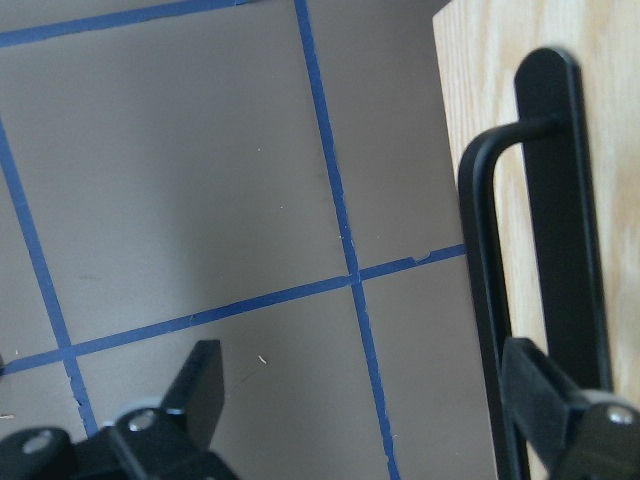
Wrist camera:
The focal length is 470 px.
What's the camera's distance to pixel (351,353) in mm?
417

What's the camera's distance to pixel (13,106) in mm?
345

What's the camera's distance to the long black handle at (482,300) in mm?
171

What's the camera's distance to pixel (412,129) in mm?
398

